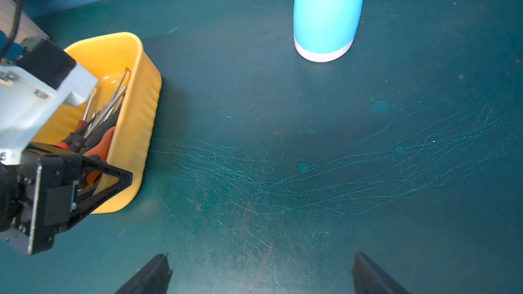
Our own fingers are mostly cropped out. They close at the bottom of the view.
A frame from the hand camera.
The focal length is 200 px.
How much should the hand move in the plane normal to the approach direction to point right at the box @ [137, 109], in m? Left: 0.162 m / up: 0.021 m
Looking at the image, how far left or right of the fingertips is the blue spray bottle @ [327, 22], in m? Right: 0.082 m
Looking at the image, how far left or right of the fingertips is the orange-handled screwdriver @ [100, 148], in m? Left: 0.198 m
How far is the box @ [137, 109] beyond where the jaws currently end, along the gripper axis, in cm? About 20.6 cm
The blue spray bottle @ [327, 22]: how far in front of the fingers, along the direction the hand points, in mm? About 216 mm
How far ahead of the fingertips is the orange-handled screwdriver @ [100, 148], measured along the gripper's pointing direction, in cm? About 16.9 cm
